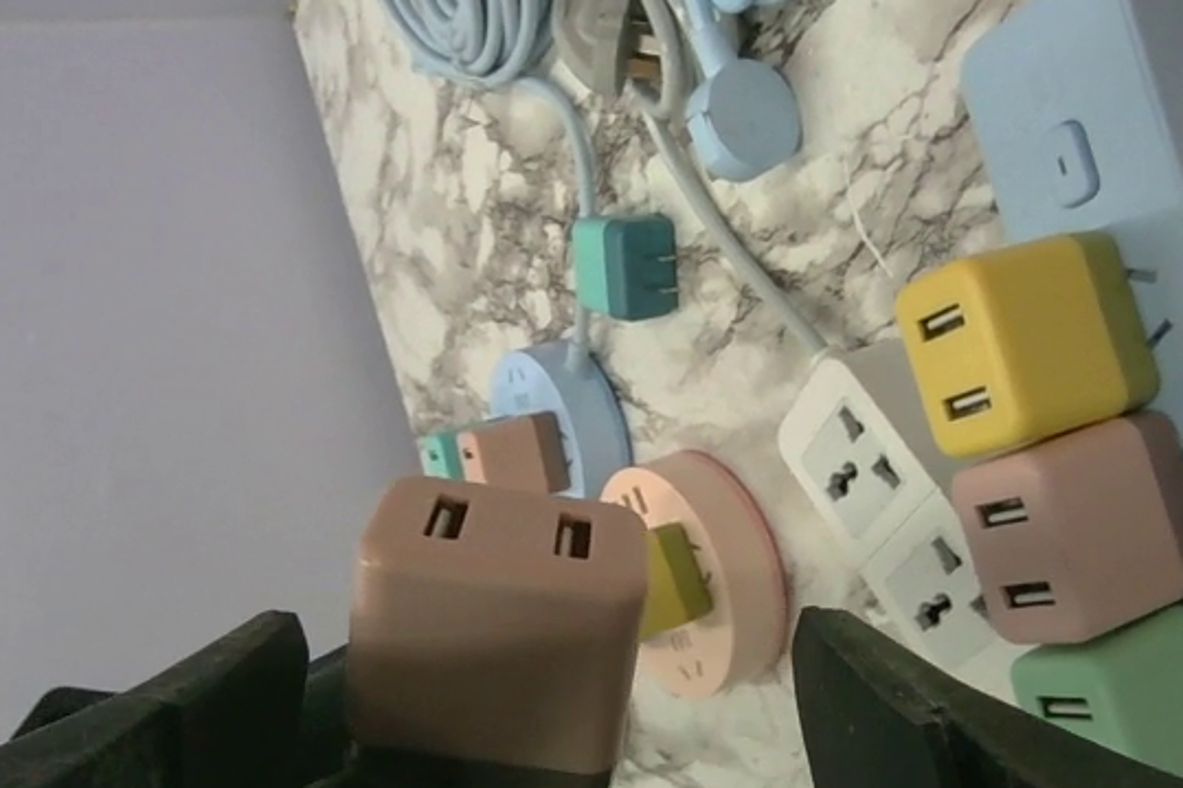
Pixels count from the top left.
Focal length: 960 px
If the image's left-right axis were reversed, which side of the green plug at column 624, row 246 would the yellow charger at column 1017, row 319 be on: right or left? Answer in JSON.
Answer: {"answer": "left"}
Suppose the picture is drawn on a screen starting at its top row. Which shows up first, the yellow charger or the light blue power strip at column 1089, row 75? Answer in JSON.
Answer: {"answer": "the light blue power strip"}
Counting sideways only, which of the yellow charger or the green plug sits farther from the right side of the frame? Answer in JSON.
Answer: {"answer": "the green plug"}
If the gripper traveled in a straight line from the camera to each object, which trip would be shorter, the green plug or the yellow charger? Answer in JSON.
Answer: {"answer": "the yellow charger"}
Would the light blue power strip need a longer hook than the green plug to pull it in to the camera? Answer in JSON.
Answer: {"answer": "no"}
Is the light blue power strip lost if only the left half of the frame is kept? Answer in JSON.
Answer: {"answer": "yes"}
